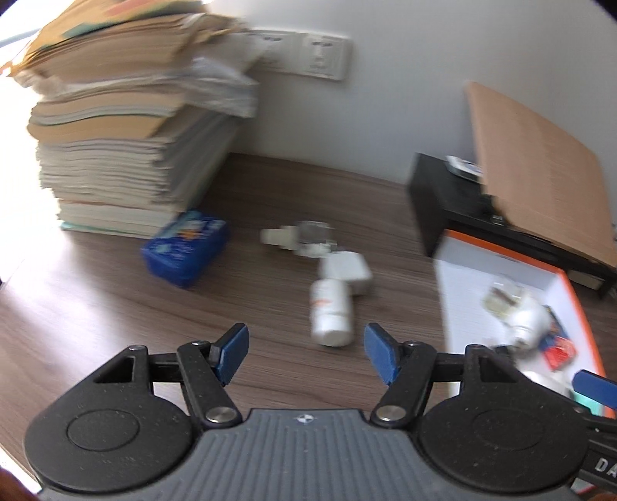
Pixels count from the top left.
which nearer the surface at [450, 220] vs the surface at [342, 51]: The surface at [450, 220]
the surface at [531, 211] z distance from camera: 30.7 cm
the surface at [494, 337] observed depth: 27.7 cm
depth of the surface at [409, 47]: 35.1 cm
